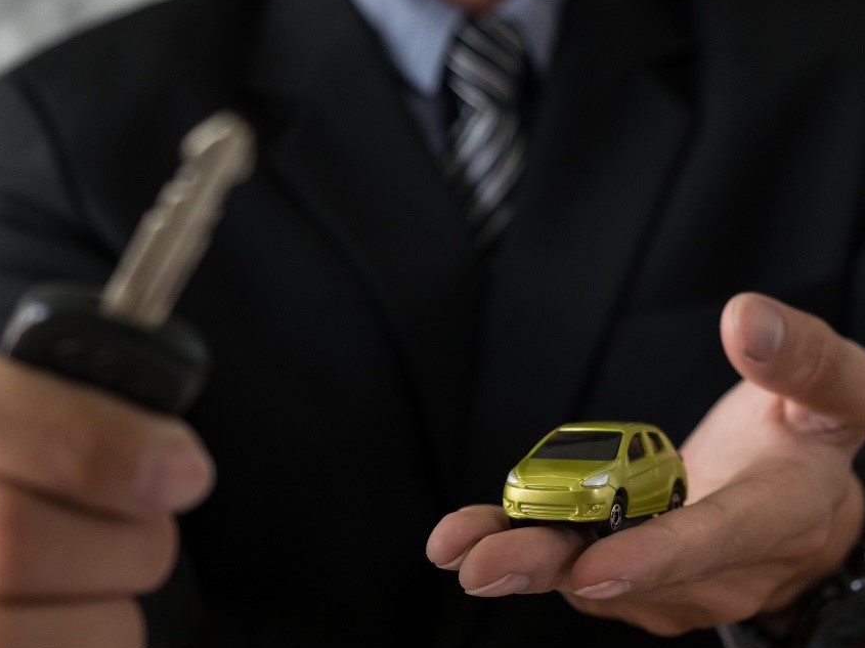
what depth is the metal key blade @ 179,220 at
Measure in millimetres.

344 mm

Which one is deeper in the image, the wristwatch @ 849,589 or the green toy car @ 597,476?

the wristwatch

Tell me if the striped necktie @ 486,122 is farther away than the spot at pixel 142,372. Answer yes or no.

yes

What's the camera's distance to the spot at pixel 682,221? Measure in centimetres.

72.7 cm

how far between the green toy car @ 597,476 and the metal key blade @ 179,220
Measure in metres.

0.170 m

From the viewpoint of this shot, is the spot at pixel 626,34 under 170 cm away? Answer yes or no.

yes

